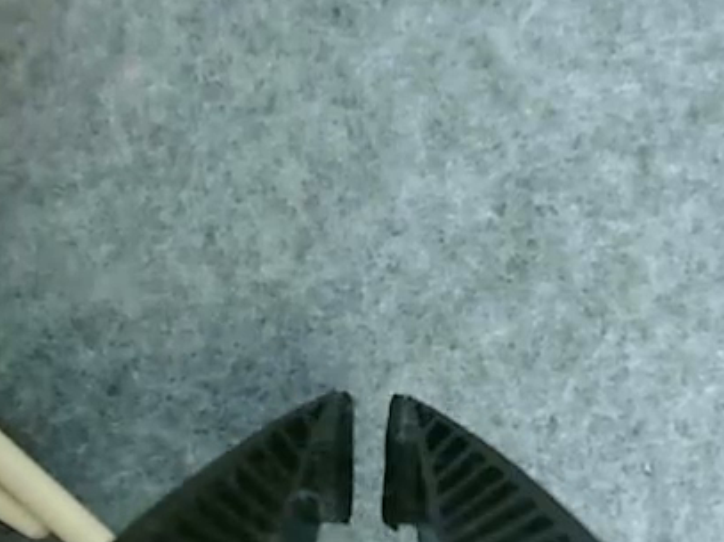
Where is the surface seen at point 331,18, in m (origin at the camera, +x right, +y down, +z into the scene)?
(-0.005, -0.044, 0.141)

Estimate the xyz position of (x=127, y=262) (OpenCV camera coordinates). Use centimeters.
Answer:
(-4.0, -0.2, 13.9)

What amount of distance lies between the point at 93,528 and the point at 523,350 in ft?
0.252

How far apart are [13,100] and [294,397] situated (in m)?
0.070

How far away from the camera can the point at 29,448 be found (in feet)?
0.452

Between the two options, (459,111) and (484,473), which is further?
(459,111)

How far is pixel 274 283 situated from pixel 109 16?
0.180ft

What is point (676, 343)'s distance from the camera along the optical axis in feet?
0.446

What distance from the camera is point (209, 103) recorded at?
140 millimetres

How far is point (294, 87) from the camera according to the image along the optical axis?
0.460 ft

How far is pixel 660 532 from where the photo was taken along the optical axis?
0.134 metres

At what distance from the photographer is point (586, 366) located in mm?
136

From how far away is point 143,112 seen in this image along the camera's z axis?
0.141m

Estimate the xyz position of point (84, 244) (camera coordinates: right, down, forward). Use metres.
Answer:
(-0.047, -0.005, 0.139)

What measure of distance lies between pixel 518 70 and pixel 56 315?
0.090 metres

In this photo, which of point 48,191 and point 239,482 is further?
point 48,191

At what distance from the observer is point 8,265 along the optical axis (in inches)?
5.50

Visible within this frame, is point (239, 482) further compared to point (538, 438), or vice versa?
point (538, 438)

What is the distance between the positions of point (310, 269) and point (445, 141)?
32 millimetres

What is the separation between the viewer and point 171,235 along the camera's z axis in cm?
13.9

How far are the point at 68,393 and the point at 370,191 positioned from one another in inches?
2.42
